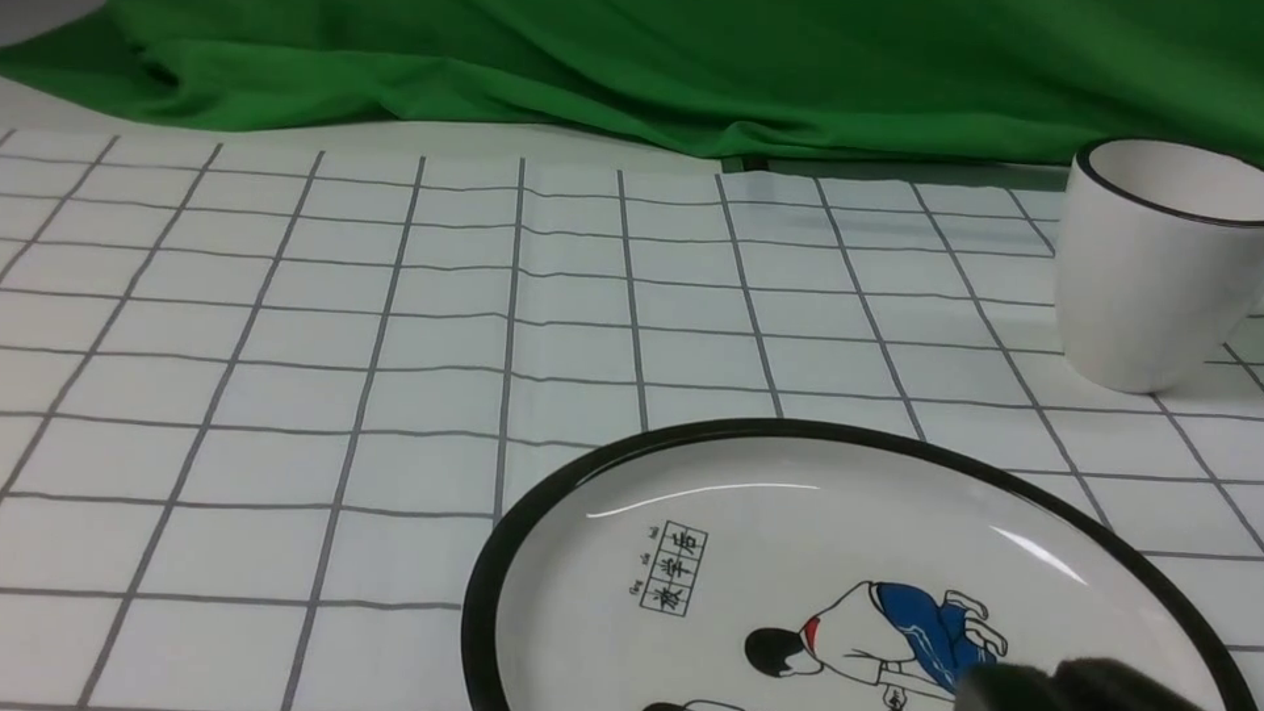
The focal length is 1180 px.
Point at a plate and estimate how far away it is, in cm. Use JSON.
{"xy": [753, 581], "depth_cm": 32.4}
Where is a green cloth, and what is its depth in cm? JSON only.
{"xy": [753, 58], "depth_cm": 60.0}
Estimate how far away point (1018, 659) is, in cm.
30.9
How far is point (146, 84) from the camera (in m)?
0.592
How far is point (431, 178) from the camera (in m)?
0.548
